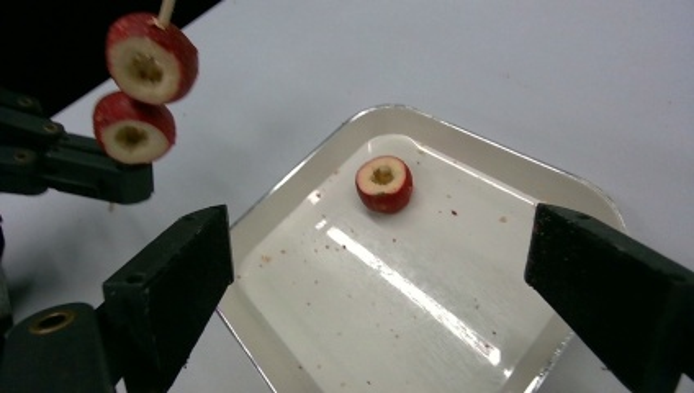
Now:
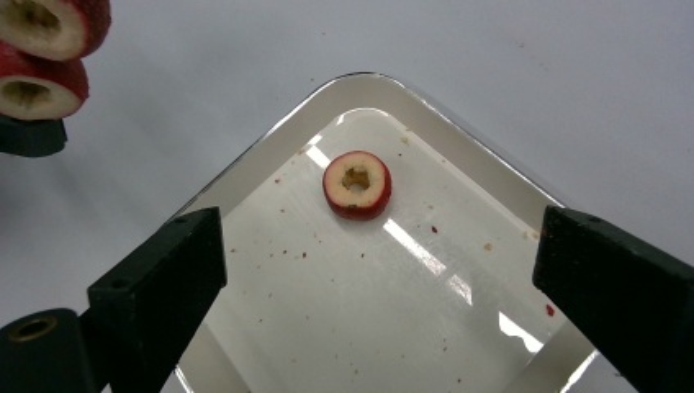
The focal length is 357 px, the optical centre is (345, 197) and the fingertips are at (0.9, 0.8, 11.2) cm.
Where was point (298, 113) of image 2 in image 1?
[332, 143]
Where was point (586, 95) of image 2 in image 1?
[569, 101]
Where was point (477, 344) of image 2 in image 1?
[503, 299]
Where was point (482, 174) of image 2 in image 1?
[488, 164]
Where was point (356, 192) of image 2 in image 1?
[382, 184]
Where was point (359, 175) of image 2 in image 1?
[384, 176]
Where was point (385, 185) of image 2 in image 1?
[406, 176]
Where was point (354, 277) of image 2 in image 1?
[388, 258]
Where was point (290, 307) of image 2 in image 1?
[334, 289]
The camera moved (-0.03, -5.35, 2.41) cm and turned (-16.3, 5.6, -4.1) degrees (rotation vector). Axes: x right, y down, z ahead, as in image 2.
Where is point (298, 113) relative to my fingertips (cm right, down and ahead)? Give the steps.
Match in image 1: (332, 143)
Lens distortion: small
With the camera's turn undone = (332, 143) rotated by (16.3, -5.6, 4.1) degrees = (302, 28)
Shift in y = 28 − 113 = -85 px
Pixels from centre = 28 − 197 = -169 px
Depth = (focal length × move down − pixels from centre × move ahead) / shift = (357 × (-5.35) − (-169) × 2.41) / (-85) = (-1909.95 − (-407.29)) / (-85) = -1502.66 / (-85) = 17.7 cm
Right of the camera = (x − centre x) × depth / focal length = (298 − 345) × 17.7 / 357 = -2.3 cm
Down from the camera = (y − centre y) × depth / focal length = (113 − 197) × 17.7 / 357 = -4.2 cm
From the fingertips = (right, down, depth) − fingertips = (-2.3, -4.2, 17.7) − (0.9, 0.8, 11.2) = (-3.2, -5.0, 6.5) cm
Between the fingers? no
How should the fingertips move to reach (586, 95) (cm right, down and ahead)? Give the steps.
Match in image 1: (569, 101)
Lens distortion: small
With the camera's turn undone = (569, 101) rotated by (16.3, -5.6, 4.1) degrees = (556, 7)
Shift in y = 7 − 95 = -88 px
Pixels from centre = 7 − 197 = -190 px
Depth = (focal length × move down − pixels from centre × move ahead) / shift = (357 × (-5.35) − (-190) × 2.41) / (-88) = (-1909.95 − (-457.9)) / (-88) = -1452.05 / (-88) = 16.5 cm
Right of the camera ≈ 11.3 cm
Down from the camera ≈ -4.8 cm
From the fingertips = (right, down, depth) − fingertips = (11.3, -4.8, 16.5) − (0.9, 0.8, 11.2) = (10.4, -5.6, 5.3) cm
Between the fingers? no
